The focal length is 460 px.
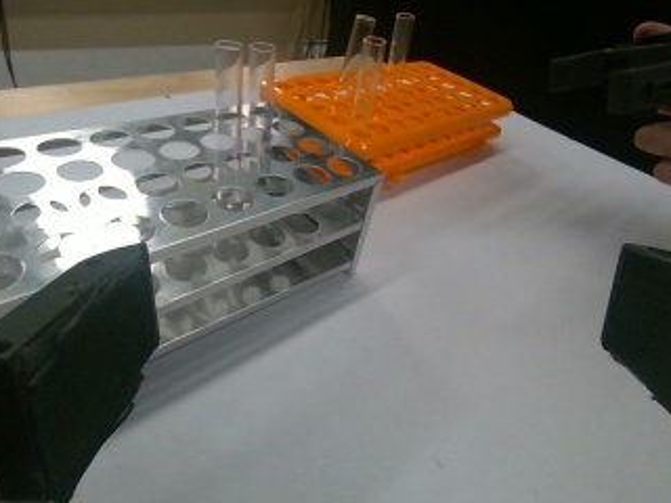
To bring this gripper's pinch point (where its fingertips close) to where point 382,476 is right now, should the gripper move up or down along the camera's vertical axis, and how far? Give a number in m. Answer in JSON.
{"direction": "down", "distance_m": 0.095}

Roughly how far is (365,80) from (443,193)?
0.131 m

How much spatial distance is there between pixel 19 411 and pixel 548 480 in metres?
0.221

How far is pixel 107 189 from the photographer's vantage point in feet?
0.621

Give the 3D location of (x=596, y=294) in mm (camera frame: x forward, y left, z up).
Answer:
(324, -186, -31)

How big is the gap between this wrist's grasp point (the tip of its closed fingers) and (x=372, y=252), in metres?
0.201

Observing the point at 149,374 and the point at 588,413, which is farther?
the point at 588,413

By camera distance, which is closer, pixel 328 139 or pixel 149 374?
pixel 149 374

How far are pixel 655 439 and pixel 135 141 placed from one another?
0.307 m

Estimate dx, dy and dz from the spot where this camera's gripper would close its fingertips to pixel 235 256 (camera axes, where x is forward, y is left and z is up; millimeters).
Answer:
(101, 55, -1)

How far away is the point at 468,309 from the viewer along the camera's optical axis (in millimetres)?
287

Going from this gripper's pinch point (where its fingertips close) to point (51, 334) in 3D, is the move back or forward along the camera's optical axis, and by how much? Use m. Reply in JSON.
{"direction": "back", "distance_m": 0.050}

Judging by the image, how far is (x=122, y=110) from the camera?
40.1 centimetres

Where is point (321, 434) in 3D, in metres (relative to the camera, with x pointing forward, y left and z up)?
(0.204, 0.006, -0.082)

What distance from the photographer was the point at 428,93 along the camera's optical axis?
44.0 centimetres

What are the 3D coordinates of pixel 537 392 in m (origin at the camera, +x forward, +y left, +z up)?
(0.245, -0.109, -0.076)

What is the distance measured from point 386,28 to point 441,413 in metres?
1.418

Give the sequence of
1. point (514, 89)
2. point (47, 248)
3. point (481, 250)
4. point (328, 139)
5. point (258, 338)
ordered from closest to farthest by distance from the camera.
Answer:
point (47, 248) < point (258, 338) < point (328, 139) < point (481, 250) < point (514, 89)

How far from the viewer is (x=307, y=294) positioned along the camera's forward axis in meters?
0.270

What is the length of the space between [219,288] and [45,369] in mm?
150

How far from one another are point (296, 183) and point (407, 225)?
146 millimetres

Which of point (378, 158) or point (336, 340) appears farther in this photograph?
point (378, 158)

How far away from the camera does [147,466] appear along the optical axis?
17.9 centimetres

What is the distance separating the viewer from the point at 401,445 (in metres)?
0.208

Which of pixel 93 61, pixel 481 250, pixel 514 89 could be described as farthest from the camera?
pixel 93 61

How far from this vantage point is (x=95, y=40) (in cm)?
140.8

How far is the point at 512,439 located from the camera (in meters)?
0.221
